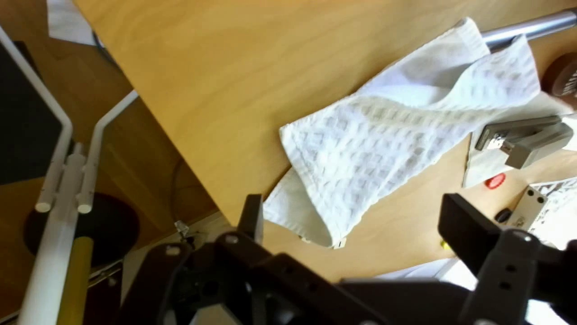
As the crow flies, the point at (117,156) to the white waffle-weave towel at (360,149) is 103.5 cm.
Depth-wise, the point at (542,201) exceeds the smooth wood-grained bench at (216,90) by 30.0 cm.
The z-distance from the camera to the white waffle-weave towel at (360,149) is 37.7 cm.
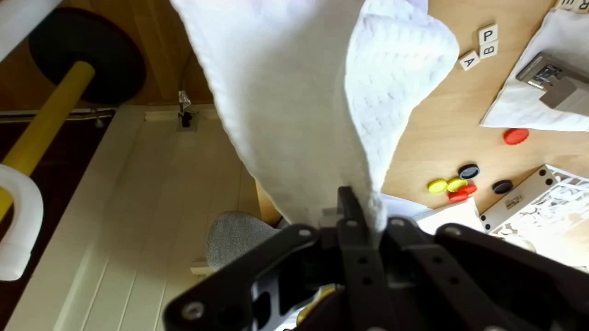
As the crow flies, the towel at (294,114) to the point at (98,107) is 141.5 cm.
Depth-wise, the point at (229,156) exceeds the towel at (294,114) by 102.4 cm.
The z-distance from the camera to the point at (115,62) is 117.9 cm.
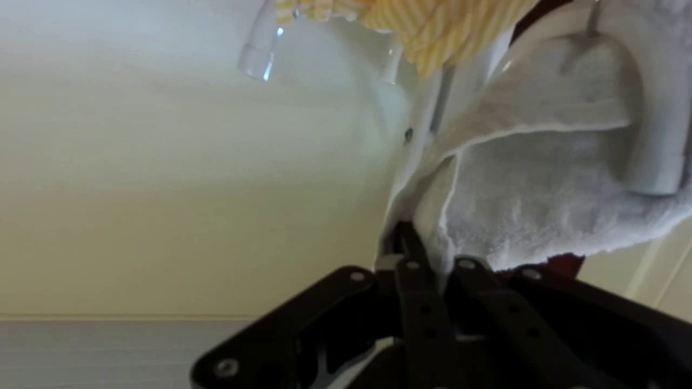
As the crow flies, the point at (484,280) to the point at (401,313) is 3.4 cm.
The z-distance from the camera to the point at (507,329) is 8.9 cm.
